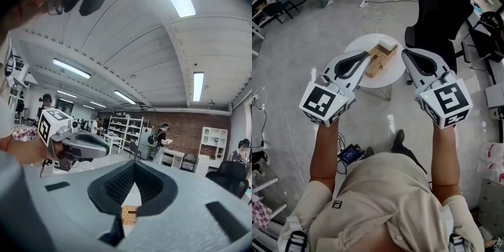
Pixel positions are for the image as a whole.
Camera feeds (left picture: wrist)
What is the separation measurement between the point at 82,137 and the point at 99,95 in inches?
196.91

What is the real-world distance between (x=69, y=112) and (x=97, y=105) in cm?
236.4

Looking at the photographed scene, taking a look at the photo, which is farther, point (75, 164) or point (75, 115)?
point (75, 115)

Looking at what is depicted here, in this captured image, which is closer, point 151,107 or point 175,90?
point 175,90

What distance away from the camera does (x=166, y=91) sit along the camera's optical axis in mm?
2321

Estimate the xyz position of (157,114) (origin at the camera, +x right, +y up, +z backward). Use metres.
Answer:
(1.704, 0.598, -3.730)

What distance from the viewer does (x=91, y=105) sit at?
5.800 meters

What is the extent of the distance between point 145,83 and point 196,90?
63.06 inches

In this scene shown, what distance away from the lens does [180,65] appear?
952mm

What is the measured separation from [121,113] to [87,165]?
386.9 cm

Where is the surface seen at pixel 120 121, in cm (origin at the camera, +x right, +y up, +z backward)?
(-40.5, 29.7, -527.4)

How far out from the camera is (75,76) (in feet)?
8.257

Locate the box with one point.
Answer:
[129,214]

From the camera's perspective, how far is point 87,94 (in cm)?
454.3

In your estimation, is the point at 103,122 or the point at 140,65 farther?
the point at 103,122

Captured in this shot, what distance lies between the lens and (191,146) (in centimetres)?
234.1

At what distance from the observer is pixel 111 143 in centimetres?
317.4

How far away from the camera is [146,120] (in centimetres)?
395.9
